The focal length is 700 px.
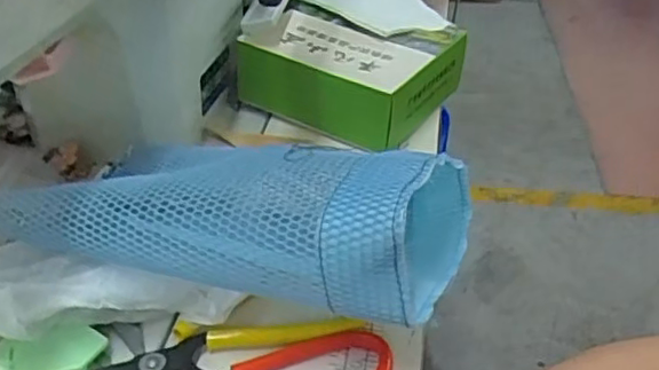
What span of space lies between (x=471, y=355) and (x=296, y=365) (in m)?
0.961

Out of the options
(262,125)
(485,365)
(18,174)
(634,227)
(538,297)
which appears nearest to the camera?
(18,174)

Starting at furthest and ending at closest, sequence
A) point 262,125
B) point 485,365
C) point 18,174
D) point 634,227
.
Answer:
point 634,227
point 485,365
point 262,125
point 18,174

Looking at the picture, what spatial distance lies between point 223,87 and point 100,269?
8.68 inches

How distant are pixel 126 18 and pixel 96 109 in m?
0.069

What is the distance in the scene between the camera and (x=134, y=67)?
40.1 cm

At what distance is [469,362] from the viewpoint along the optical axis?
120.9 centimetres

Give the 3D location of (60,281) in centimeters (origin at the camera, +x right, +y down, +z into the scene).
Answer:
(-12.1, 4.3, 31.6)

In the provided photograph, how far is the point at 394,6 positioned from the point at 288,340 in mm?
365

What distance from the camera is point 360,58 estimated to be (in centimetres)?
46.4

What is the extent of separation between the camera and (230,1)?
0.491m

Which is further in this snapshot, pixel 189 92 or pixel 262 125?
pixel 262 125

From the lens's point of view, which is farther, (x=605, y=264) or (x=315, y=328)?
(x=605, y=264)

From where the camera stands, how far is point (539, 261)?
1.430 metres

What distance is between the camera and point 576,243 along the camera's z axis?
4.796 feet

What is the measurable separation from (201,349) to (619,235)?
1.328 m

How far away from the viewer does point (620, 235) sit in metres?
1.465

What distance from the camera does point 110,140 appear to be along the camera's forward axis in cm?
43.2

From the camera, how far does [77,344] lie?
12.51 inches

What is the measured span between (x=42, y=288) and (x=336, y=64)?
23.2cm

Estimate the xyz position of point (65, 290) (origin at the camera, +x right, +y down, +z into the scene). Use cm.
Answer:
(-11.6, 4.6, 31.0)

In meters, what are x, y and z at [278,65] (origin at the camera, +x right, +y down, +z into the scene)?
(-0.034, -0.080, 0.469)

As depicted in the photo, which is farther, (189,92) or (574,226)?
(574,226)
